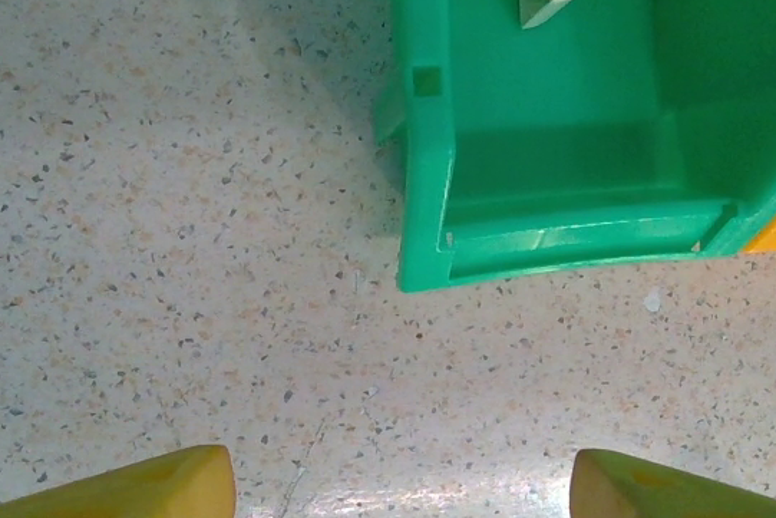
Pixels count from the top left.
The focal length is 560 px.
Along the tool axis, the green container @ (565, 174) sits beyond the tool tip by 14.0 centimetres.
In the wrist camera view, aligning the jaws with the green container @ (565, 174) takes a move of 6.2 centimetres to the right and 1.0 centimetres up.
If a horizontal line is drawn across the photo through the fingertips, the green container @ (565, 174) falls above it.
